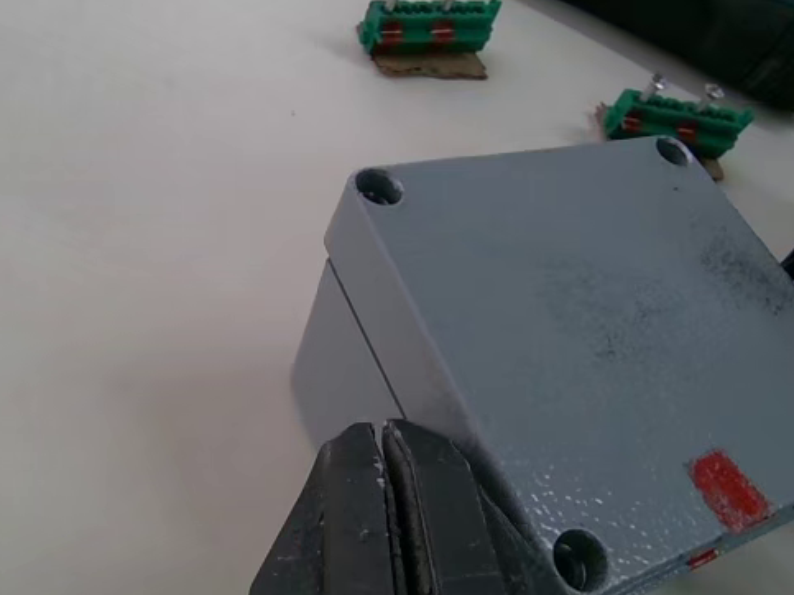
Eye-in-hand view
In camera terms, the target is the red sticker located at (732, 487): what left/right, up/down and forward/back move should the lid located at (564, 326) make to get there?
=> 22 mm to the right; 24 mm down; 7 mm back
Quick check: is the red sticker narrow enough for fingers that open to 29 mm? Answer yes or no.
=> Yes
